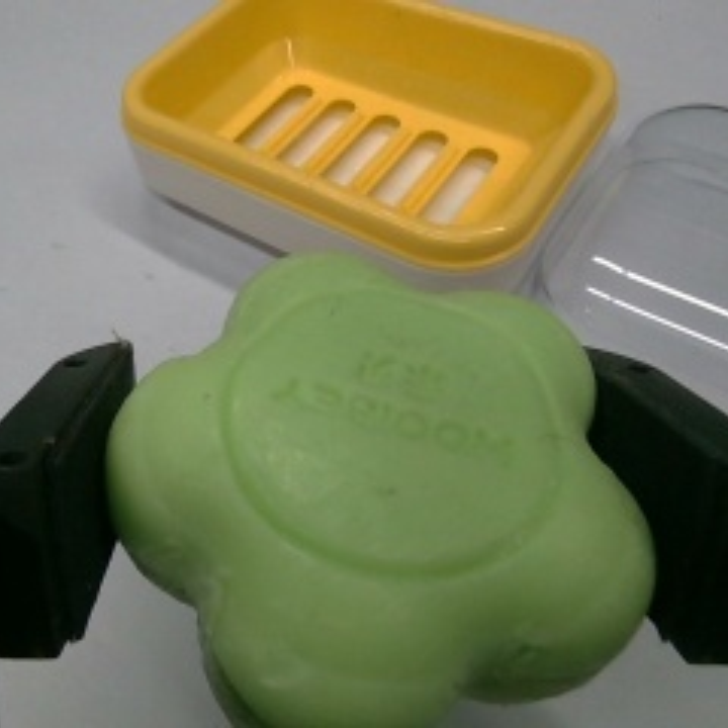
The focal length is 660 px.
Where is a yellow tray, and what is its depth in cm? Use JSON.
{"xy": [401, 119], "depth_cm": 21.8}
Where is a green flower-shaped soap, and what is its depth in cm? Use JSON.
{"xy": [368, 502], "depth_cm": 5.9}
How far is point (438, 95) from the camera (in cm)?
21.6
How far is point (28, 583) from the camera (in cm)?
6.7
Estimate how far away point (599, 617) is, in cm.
5.7
